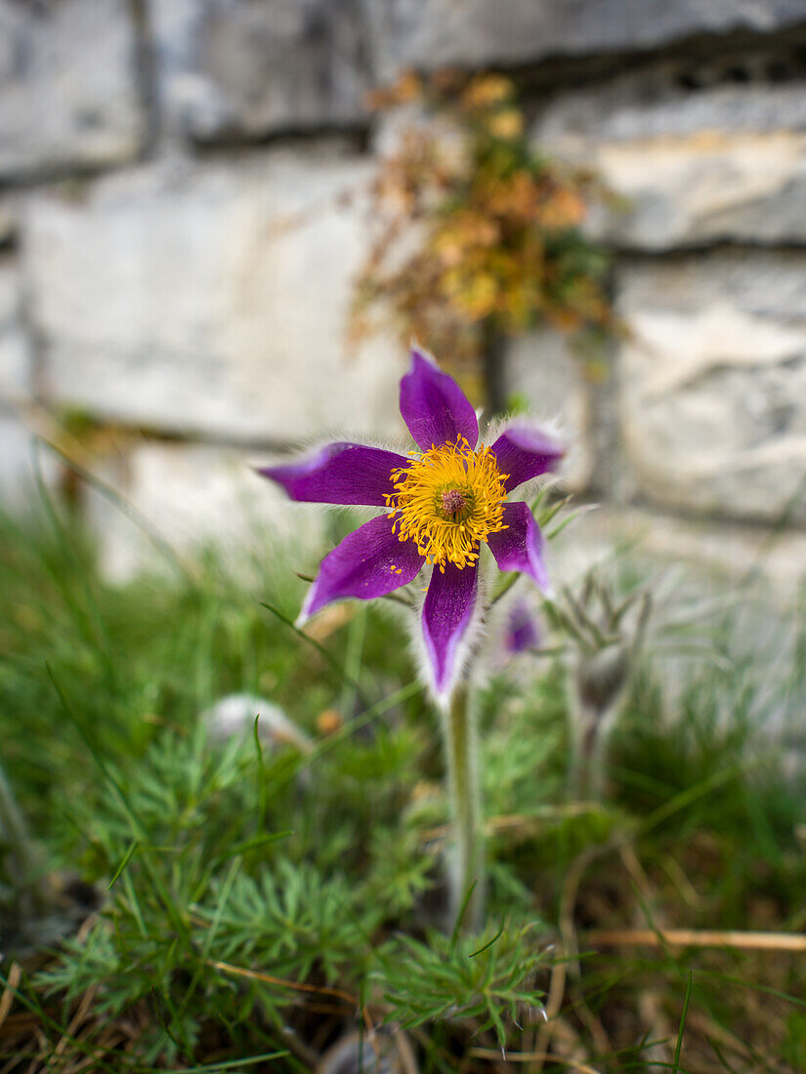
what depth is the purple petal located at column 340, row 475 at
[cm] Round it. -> It's 22 cm away.
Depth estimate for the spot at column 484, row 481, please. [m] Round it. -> Somewhere near 0.22 m.
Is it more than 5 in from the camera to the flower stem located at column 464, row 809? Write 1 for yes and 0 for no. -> 1
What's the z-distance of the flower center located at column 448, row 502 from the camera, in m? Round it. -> 0.22 m or so.
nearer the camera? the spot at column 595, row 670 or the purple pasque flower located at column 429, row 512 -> Looks like the purple pasque flower located at column 429, row 512.
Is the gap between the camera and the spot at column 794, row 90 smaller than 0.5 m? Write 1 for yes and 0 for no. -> 1
